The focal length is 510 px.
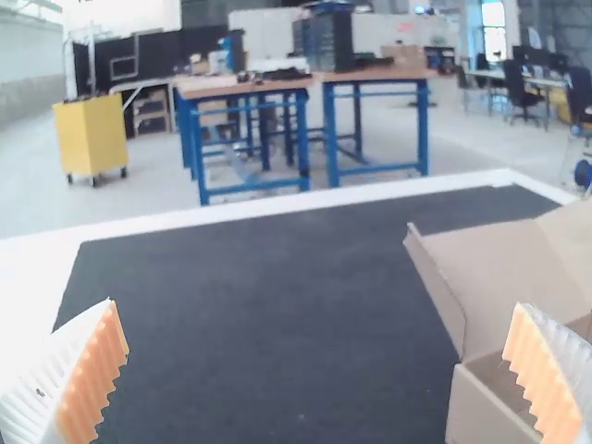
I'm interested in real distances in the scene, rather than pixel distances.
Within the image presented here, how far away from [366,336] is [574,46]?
7.50 m

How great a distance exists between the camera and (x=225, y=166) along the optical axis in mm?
4738

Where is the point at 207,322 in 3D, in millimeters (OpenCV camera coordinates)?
(-141, 115, 625)

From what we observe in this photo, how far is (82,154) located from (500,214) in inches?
180.34

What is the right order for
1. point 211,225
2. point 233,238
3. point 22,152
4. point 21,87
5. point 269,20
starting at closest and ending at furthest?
point 233,238 → point 211,225 → point 269,20 → point 21,87 → point 22,152

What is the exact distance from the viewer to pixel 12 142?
6.21 m

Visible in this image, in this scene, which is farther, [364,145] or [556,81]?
[556,81]

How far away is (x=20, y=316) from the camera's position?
627 mm

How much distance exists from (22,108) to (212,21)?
3.17 metres

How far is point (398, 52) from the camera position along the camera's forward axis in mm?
3485

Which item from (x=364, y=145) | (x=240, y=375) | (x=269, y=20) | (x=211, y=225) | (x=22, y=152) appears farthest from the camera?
(x=22, y=152)

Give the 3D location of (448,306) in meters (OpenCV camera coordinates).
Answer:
(0.097, 0.057, 0.370)

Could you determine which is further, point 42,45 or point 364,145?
point 42,45

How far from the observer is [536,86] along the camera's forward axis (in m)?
6.53

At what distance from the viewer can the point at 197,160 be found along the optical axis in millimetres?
3561

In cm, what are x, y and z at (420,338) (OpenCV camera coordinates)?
(11.8, 12.4, 57.6)

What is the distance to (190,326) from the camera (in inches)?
24.16

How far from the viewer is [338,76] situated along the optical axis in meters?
3.26

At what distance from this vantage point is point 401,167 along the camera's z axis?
153.18 inches

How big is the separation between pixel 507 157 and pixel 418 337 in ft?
15.19

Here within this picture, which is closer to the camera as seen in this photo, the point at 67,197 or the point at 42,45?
the point at 67,197

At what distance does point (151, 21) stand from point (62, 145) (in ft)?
9.96

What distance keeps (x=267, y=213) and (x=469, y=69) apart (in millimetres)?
7504
